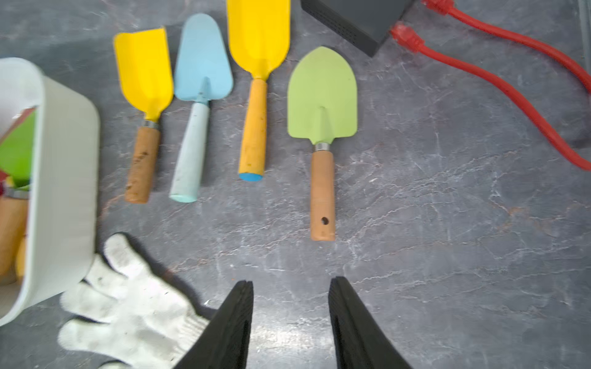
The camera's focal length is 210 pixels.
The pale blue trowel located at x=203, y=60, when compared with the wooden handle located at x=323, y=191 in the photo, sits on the left.
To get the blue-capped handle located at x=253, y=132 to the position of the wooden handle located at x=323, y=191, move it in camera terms 6.9cm right, 5.5cm down and 1.5cm back.
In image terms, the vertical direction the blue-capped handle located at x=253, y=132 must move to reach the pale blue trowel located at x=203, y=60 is up.
